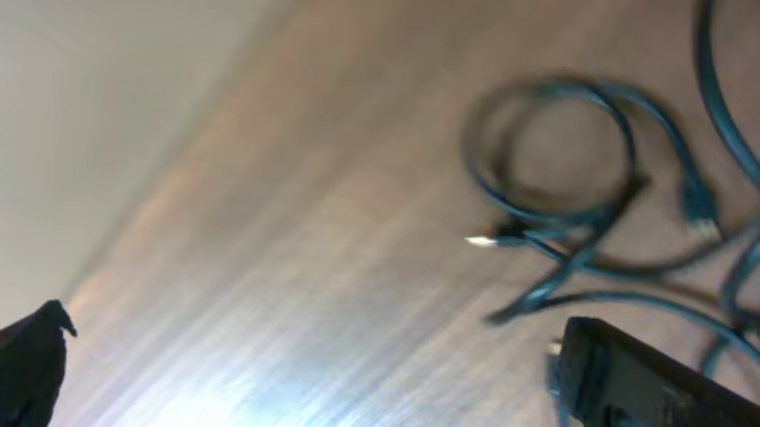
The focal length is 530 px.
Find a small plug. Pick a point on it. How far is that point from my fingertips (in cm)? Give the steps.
Where the fingertips would meet: pixel (318, 341), depth ≈ 9.5 cm
Small plug: pixel (700, 212), depth ≈ 28.1 cm
Forward = object depth - fingertip depth = 28.1 - 9.5 = 18.6 cm
Right of the fingertips ≈ 20.7 cm
Down from the fingertips ≈ 0.0 cm
Total distance = √(forward² + right² + down²) = √(18.6² + 20.7² + 0.0²) = 27.8 cm
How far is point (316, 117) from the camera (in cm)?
39.8
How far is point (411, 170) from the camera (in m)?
0.358
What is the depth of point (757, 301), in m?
0.264
